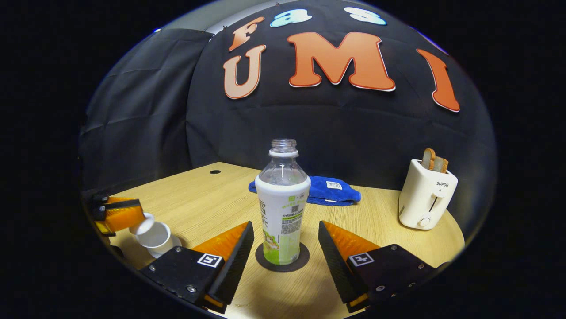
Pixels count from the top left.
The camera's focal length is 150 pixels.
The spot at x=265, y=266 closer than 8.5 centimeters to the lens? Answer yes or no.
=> no
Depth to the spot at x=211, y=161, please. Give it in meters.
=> about 0.863 meters
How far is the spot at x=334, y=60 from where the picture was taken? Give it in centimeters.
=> about 38.3 centimeters
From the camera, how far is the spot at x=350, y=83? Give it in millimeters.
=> about 388 millimeters
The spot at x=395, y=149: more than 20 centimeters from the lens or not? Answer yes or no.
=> yes
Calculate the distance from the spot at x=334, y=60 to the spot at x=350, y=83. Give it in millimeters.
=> about 134 millimeters
